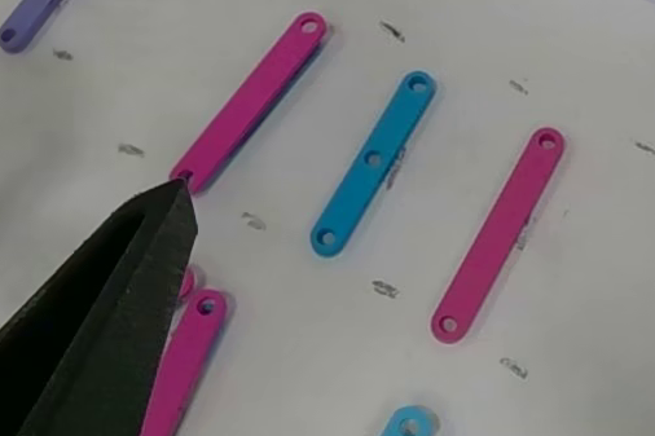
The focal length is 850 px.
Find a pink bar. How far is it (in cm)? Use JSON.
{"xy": [541, 155], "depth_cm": 44.7}
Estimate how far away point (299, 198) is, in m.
0.46
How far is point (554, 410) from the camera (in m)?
0.40
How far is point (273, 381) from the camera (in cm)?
42.0
